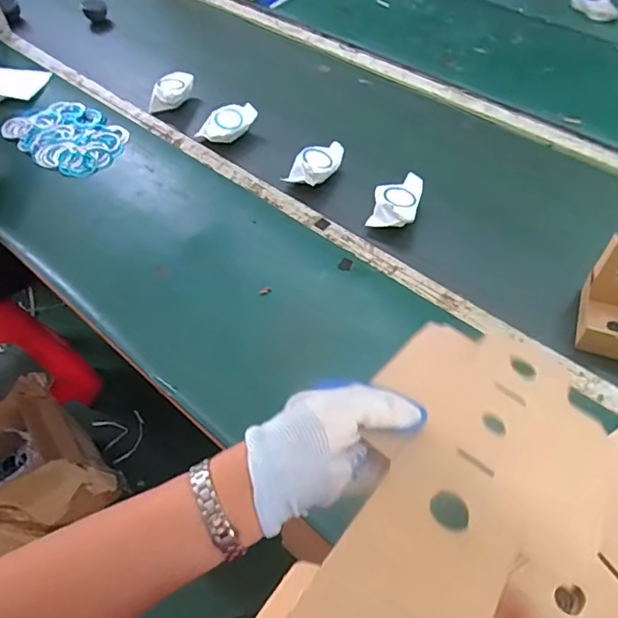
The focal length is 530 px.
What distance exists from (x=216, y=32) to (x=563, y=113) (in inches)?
32.38

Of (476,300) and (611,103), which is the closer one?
(476,300)

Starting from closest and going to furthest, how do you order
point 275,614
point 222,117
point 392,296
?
point 275,614
point 392,296
point 222,117

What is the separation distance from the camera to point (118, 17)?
1.382m

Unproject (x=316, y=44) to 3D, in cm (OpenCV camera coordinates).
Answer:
(1.7, -61.8, 124.4)

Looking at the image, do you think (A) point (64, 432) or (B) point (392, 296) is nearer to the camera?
(B) point (392, 296)

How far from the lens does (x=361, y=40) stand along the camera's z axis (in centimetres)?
126.6

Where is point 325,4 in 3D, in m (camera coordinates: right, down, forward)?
(0.043, -0.789, 1.377)

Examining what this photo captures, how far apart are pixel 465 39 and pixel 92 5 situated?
3.057 ft

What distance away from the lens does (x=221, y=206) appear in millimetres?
932

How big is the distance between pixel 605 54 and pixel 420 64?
376 millimetres

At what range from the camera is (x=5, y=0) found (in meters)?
1.354

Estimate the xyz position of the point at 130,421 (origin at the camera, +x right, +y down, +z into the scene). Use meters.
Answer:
(-0.504, 0.316, 1.499)

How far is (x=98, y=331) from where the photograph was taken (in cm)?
77.8

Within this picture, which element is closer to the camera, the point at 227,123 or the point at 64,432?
the point at 227,123

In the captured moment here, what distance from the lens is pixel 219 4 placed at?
1.382 metres

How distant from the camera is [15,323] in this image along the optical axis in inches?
50.73

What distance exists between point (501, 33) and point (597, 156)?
44.1 centimetres

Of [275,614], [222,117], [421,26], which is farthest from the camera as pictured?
[421,26]

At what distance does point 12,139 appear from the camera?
1046 millimetres

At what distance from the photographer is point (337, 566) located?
0.294m

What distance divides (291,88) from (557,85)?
539 mm

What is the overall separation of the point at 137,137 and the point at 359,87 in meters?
0.470
